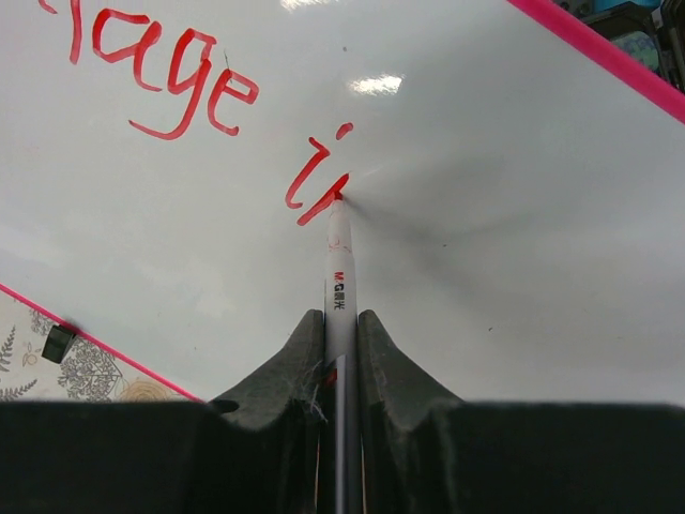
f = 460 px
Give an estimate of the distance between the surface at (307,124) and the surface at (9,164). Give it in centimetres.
17 cm
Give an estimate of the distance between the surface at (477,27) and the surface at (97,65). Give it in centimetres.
14 cm
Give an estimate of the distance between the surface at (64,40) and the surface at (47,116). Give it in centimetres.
4 cm
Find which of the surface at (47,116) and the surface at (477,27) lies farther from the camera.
the surface at (47,116)
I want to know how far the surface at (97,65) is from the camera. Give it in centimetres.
18 cm
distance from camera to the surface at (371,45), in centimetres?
14 cm
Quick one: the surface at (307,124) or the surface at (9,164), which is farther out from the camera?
the surface at (9,164)
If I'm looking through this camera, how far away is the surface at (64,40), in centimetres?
18 cm
